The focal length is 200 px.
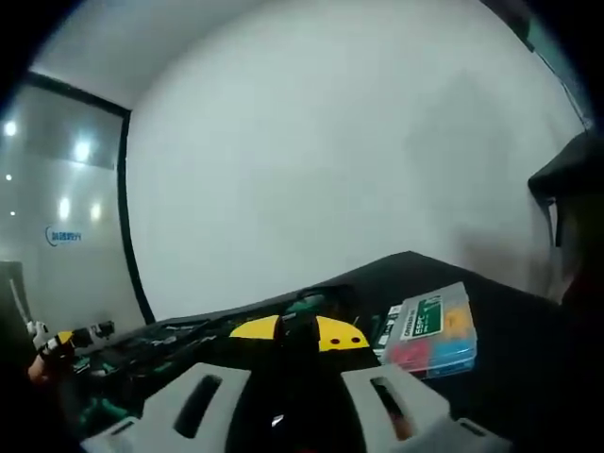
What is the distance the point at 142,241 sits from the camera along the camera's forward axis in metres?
0.834

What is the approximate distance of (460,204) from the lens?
0.482 metres

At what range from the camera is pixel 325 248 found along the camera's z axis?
598 mm

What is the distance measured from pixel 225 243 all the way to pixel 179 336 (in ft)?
1.351

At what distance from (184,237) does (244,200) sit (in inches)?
13.14

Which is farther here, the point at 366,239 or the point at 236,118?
the point at 236,118

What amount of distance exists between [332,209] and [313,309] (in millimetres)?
365

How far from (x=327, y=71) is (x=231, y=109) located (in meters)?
0.416

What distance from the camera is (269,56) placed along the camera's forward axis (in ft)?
2.160

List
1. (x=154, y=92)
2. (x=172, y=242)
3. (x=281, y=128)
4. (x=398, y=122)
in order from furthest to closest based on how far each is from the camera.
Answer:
(x=154, y=92) > (x=172, y=242) > (x=281, y=128) > (x=398, y=122)

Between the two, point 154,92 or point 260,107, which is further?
point 154,92

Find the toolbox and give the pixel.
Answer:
(293, 332)

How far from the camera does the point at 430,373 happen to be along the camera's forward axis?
7.4cm

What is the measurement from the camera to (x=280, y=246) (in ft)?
2.081

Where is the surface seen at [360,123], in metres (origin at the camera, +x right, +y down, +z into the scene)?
(0.195, -0.331, 0.566)

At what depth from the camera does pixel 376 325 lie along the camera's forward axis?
0.574 ft

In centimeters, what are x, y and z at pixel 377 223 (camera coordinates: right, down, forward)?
(22.7, -0.7, 55.9)

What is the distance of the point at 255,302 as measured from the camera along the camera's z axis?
65.7cm

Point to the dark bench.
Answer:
(491, 311)
